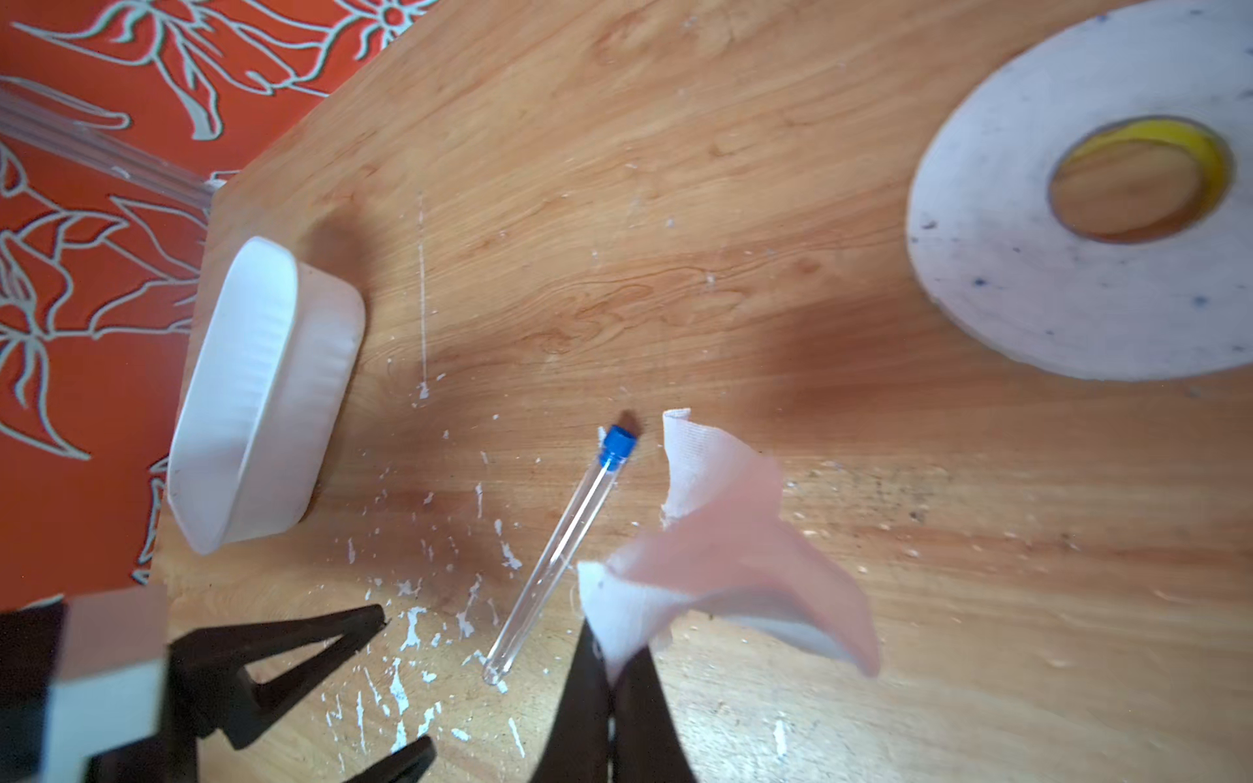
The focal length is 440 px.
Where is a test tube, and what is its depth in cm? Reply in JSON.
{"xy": [620, 442], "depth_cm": 26.5}
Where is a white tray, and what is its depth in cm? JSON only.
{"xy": [254, 491], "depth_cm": 39.7}
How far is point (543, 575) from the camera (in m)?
0.293
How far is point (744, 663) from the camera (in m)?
0.214
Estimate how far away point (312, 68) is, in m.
0.569
